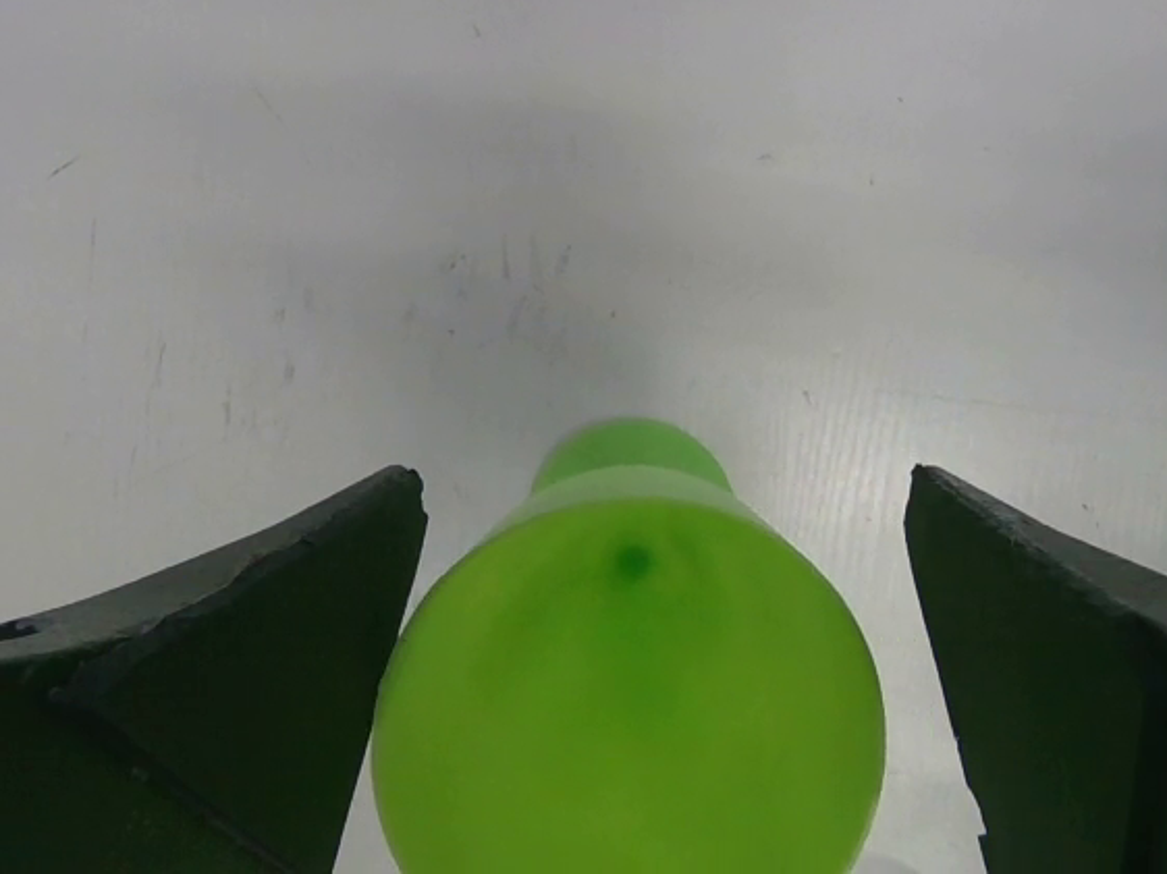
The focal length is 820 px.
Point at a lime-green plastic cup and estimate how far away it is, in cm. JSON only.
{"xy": [634, 688], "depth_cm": 12.3}
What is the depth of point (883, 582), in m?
0.298
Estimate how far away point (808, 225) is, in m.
0.291
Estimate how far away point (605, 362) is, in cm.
29.1
